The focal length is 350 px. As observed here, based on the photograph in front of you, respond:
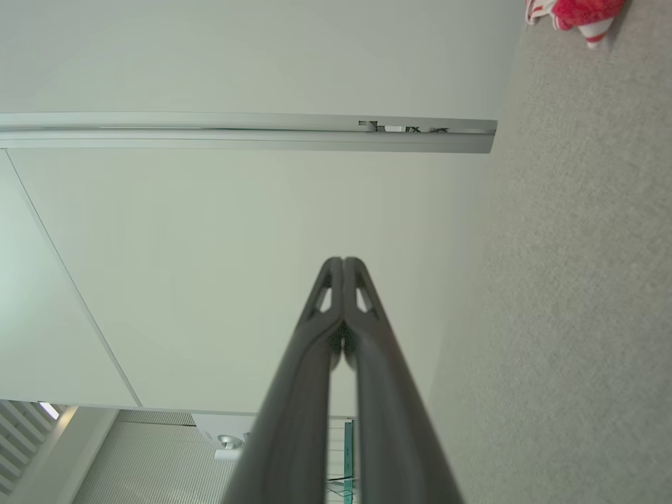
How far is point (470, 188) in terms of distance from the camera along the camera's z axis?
2.302ft

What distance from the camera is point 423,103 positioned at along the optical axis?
0.617 meters

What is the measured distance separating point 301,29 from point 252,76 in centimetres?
11.7

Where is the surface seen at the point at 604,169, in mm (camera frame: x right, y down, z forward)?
(151, -46, 183)

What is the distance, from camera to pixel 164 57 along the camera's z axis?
0.600 metres

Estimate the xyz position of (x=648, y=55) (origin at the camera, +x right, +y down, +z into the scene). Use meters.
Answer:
(0.153, -0.096, 0.153)

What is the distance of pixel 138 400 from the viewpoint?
125.5cm

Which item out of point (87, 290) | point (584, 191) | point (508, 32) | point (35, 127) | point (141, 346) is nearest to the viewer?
point (584, 191)

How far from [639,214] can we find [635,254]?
20mm

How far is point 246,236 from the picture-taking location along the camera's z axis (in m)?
0.808

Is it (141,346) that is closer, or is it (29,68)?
(29,68)

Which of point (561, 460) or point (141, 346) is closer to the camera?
point (561, 460)

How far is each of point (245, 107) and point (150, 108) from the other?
0.189 m

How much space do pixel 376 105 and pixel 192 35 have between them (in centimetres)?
33.7

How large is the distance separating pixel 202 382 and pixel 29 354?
1.919 feet

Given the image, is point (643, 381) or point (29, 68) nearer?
point (643, 381)

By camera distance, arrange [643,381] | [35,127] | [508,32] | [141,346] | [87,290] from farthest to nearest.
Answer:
[141,346], [87,290], [35,127], [508,32], [643,381]

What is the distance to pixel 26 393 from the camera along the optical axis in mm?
1272

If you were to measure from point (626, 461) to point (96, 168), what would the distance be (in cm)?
91.8

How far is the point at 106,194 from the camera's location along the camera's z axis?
76.8cm

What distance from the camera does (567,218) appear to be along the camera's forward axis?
0.707 feet

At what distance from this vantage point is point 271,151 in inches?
26.93

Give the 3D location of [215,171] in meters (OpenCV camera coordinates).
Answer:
(-0.251, -0.168, 0.718)
